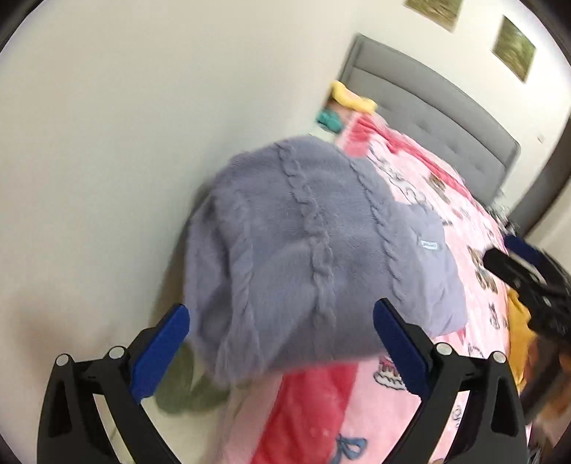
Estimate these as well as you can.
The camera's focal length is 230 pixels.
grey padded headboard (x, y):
(433, 104)
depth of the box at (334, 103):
No box visible.
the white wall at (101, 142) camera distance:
0.11 m.
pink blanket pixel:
(414, 186)
